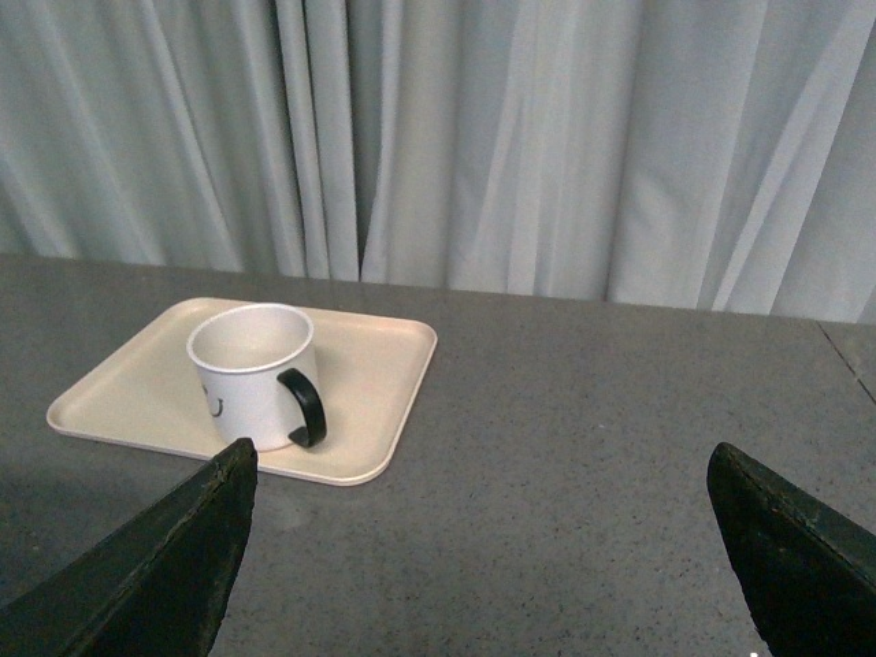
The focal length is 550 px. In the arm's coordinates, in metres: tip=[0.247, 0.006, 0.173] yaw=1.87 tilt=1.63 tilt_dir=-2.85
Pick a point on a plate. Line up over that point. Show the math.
Plate: pixel (371, 368)
Going straight down, the gripper lands: below the picture
Offset right in the picture ≈ -0.077 m
Offset up in the picture ≈ 0.375 m
Picture right, in the arm's axes = (cos(yaw), sin(yaw)) = (cos(1.87), sin(1.87)) = (-0.295, 0.956)
Picture up, in the arm's axes = (-sin(yaw), cos(yaw)) = (-0.956, -0.295)
Move = offset right × picture right + offset up × picture up = -0.077 × (-0.295, 0.956) + 0.375 × (-0.956, -0.295) = (-0.336, -0.184) m
Goal = tip + move = (0.247, 0.006) + (-0.336, -0.184) = (-0.089, -0.178) m
Distance to move = √((-0.336)² + (-0.184)²) = 0.383 m
Already lined up (within 0.02 m)? 0.383 ≥ 0.02, so no
